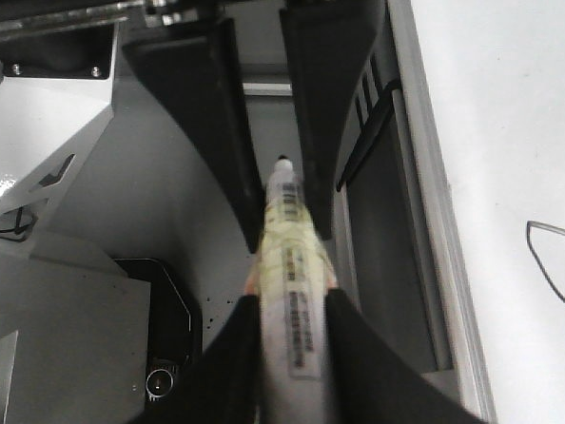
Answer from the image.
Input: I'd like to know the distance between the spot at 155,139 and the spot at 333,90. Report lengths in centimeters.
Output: 122.2 cm
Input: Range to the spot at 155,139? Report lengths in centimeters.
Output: 127.4 cm
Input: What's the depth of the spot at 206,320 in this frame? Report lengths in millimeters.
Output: 1110 mm
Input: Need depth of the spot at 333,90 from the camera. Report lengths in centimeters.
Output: 11.7 cm
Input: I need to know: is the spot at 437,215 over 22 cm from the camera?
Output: yes
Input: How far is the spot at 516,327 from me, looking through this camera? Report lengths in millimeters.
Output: 275 mm
